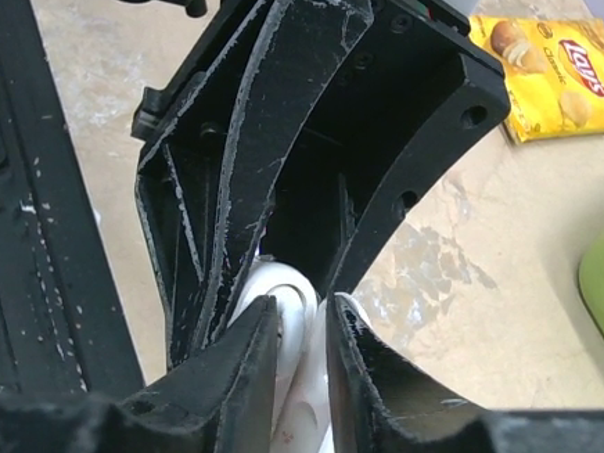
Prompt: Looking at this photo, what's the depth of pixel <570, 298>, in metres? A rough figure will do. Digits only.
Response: 0.55

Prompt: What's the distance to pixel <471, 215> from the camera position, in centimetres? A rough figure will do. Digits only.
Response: 56

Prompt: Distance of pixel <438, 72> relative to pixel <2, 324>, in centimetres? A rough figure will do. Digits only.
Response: 36

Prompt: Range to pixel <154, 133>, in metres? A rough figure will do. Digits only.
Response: 0.18

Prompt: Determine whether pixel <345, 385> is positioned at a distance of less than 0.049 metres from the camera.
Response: no

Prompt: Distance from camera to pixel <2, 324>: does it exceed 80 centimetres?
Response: no

